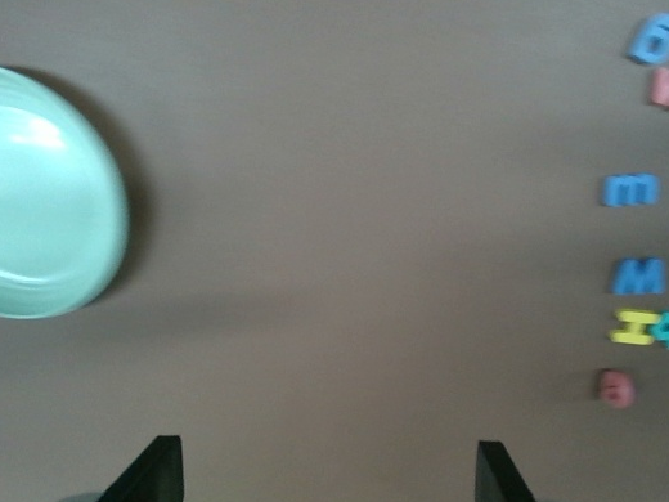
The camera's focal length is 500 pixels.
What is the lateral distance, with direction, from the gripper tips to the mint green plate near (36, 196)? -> Left: 9.9 inches.
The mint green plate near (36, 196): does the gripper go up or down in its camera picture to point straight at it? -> Up.
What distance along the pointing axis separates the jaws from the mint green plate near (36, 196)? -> ~9.5 inches.
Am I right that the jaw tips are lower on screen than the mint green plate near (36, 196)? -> Yes.
